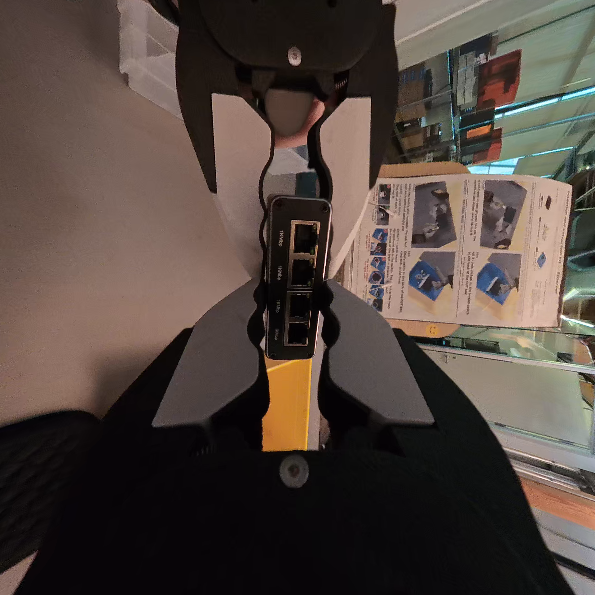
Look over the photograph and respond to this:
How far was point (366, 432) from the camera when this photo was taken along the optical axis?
0.06 metres

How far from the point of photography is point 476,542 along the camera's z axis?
0.136ft

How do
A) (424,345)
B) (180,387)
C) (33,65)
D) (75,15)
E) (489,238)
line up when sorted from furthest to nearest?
(424,345) > (489,238) > (75,15) > (33,65) > (180,387)

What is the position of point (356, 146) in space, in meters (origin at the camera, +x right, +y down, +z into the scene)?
(0.029, -0.074, 0.123)

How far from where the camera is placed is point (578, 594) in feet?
10.91

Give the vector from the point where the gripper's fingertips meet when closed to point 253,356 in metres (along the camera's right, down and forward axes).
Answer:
(-0.013, 0.026, -0.063)

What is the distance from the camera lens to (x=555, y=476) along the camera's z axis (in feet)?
10.79

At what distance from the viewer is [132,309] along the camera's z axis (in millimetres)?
309

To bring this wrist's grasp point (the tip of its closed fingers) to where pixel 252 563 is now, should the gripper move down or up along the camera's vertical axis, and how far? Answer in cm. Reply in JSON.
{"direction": "down", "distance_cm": 4.9}

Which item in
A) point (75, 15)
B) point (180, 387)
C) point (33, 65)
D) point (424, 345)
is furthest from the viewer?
point (424, 345)

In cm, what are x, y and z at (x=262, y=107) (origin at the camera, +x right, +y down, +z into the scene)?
(-1.8, -10.1, 13.3)

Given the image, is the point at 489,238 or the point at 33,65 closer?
the point at 33,65

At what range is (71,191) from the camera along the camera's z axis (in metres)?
0.26

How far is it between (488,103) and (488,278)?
4056 mm

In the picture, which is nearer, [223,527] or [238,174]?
[223,527]

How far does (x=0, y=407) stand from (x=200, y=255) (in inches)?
10.09

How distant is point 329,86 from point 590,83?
19.815ft

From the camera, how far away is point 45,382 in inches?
9.78

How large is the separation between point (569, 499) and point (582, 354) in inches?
79.07

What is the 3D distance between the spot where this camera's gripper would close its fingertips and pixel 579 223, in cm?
740.0

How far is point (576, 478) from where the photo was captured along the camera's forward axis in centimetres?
320.7

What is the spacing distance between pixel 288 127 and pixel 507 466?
0.17 metres

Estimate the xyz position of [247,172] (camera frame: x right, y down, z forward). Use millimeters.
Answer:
(-24, -61, 120)

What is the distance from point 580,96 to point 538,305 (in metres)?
5.80

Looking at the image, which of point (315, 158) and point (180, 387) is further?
point (315, 158)

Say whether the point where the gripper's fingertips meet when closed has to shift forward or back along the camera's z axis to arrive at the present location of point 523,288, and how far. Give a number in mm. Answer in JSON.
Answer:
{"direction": "forward", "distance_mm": 327}

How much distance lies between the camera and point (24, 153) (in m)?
0.23
